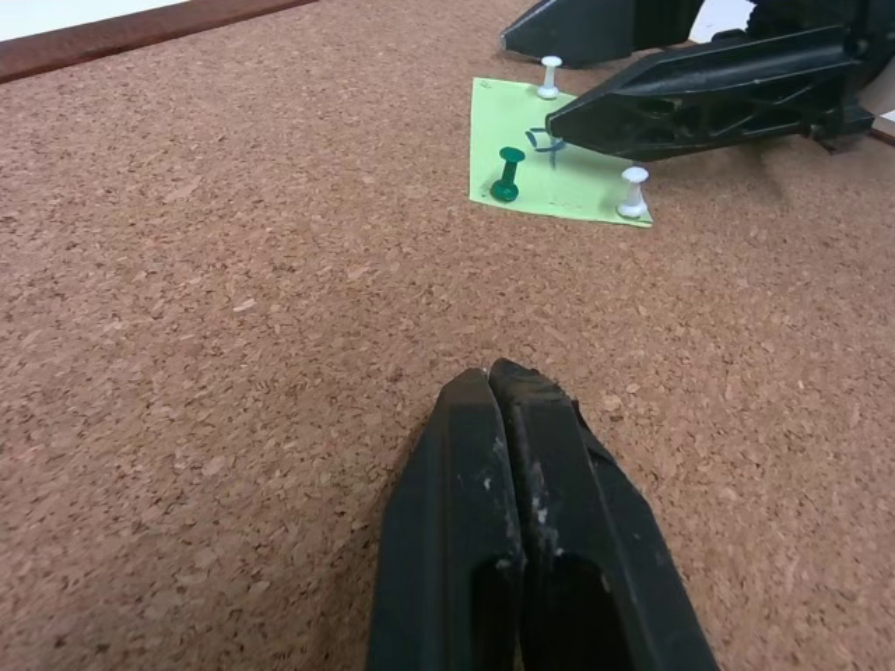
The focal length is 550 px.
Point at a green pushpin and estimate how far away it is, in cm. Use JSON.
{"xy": [505, 189], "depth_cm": 14.7}
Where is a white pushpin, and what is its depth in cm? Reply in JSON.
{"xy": [635, 175], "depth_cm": 14.3}
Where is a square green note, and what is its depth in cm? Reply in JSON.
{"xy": [582, 185], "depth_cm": 15.9}
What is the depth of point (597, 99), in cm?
14.5
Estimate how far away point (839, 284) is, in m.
0.149
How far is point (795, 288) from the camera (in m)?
0.145
